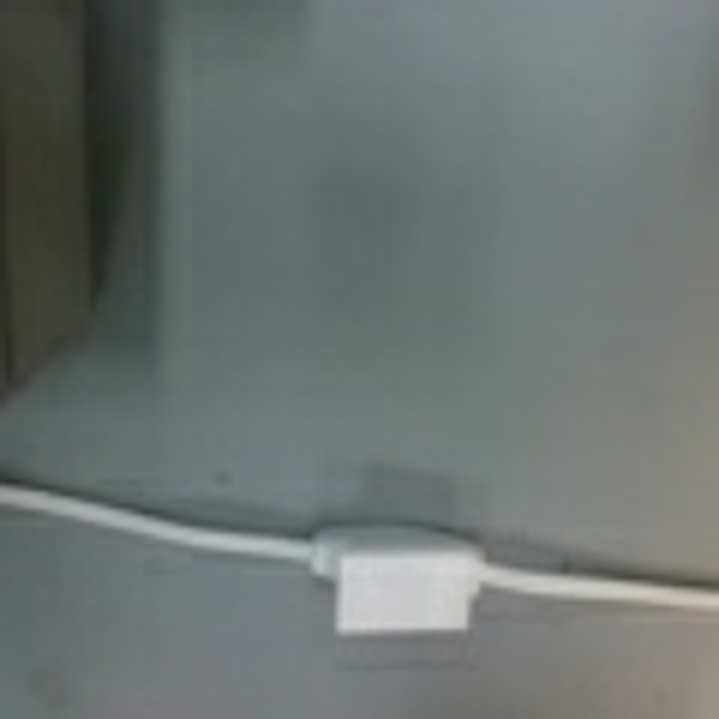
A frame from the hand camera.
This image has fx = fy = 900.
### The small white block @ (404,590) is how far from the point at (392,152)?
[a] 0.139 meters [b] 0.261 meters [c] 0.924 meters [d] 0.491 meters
[a]

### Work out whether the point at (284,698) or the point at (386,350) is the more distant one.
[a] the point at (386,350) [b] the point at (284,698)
[b]

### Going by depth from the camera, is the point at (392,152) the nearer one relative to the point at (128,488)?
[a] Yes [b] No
[a]

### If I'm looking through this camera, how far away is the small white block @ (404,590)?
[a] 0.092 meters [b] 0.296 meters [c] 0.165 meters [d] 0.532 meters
[b]

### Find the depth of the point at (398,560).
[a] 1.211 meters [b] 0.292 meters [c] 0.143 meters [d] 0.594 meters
[b]

